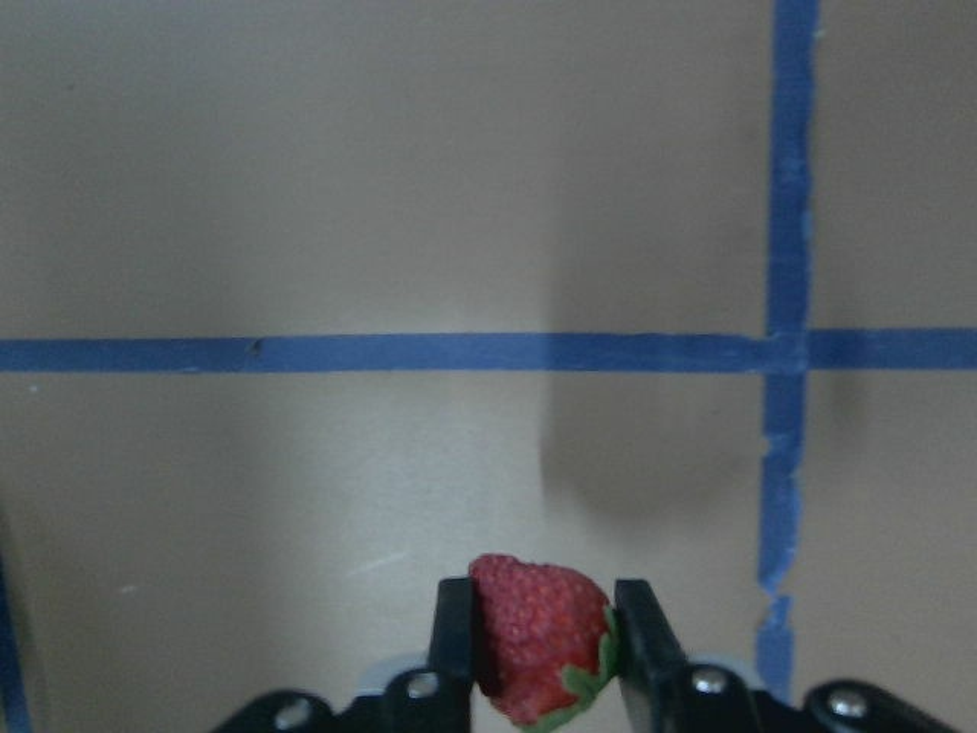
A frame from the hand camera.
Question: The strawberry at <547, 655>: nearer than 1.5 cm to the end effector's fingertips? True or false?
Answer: False.

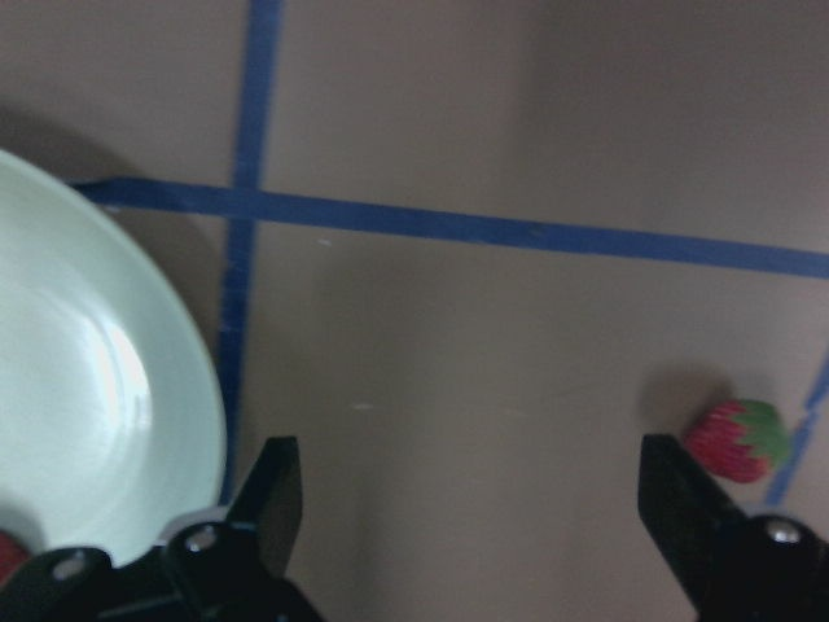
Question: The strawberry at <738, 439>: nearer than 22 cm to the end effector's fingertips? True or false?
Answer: True.

